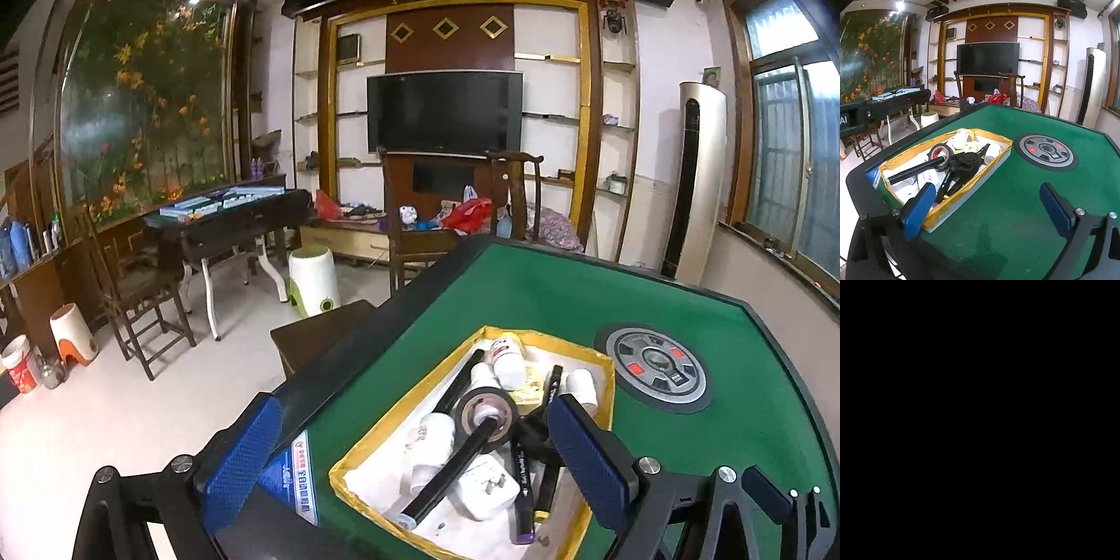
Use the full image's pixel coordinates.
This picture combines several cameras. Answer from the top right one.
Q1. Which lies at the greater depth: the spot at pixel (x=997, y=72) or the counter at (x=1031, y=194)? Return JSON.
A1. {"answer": "spot at pixel (x=997, y=72)"}

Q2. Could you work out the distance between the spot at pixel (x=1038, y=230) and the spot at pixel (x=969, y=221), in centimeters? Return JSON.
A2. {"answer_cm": 11.2}

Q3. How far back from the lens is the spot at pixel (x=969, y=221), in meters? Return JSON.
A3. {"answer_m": 0.178}

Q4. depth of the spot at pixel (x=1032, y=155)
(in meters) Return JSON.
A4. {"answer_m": 0.345}

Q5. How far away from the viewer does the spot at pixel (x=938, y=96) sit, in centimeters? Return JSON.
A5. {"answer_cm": 261.2}

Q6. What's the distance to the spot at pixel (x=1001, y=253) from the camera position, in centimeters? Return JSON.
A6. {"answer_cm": 12.9}

